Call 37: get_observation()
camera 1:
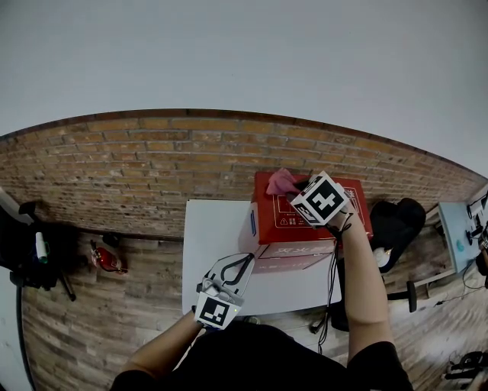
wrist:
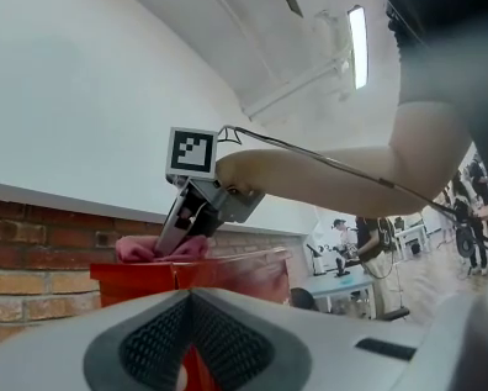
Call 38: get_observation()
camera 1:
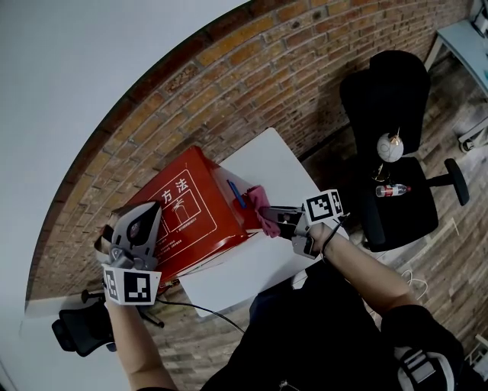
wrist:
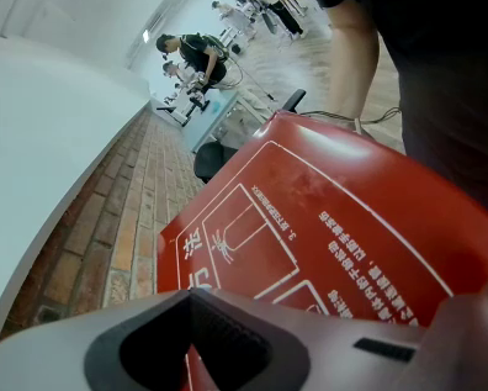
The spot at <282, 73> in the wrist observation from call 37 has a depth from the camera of 219 cm.
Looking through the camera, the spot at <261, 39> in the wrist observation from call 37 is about 170 cm away.
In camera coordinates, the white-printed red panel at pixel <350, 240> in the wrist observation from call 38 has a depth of 8 cm.
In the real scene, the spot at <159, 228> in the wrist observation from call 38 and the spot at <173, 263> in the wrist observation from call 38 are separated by 48 cm, point to point.
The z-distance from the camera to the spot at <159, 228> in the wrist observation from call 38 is 57 cm.
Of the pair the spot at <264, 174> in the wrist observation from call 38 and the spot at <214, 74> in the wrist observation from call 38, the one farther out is the spot at <214, 74> in the wrist observation from call 38.
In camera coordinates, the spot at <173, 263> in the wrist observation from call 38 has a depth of 15 cm.
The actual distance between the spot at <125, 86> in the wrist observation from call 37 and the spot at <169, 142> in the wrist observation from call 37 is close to 53 cm.
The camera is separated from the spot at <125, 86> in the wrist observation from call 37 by 50 cm.
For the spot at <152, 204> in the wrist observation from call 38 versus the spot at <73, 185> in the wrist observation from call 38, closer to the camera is the spot at <73, 185> in the wrist observation from call 38.
